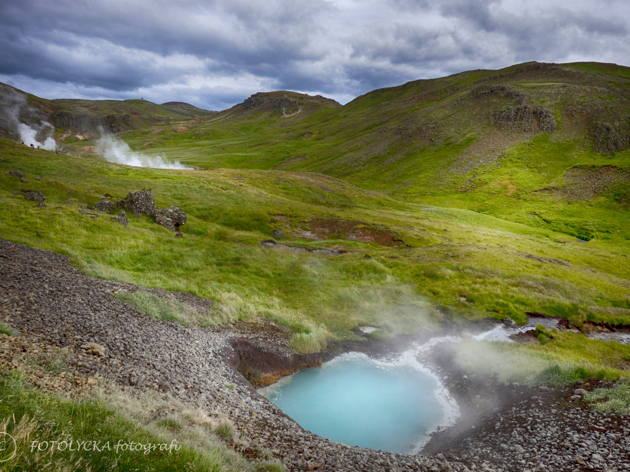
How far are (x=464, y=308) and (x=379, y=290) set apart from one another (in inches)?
297

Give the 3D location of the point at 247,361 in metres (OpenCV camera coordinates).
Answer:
(-3.39, 6.39, 16.95)

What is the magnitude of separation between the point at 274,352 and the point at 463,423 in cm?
977

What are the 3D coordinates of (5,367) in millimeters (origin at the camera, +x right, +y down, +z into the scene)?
(-7462, 3191, 8337)

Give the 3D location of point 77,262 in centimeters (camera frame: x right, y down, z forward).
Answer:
(-1456, 161, 2101)

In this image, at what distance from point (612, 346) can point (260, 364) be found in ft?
80.0

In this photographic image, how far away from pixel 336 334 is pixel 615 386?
14.4 metres

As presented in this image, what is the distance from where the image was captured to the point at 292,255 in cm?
3846

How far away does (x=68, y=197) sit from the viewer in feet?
127

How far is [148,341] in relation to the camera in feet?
45.6

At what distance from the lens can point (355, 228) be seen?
175ft

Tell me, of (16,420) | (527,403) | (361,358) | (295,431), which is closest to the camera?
(16,420)

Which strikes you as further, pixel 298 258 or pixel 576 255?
pixel 576 255

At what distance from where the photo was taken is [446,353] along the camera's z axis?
2076 cm

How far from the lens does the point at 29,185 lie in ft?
126

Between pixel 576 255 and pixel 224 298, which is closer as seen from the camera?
pixel 224 298

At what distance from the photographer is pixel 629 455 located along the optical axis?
9.20m

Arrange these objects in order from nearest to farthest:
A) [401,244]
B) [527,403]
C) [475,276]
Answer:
[527,403] → [475,276] → [401,244]

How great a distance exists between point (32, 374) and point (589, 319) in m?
35.9

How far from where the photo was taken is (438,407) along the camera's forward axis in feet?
52.4

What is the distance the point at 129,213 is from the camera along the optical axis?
3942 cm

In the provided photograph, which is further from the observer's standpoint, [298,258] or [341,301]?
[298,258]

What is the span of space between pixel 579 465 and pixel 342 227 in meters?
44.9
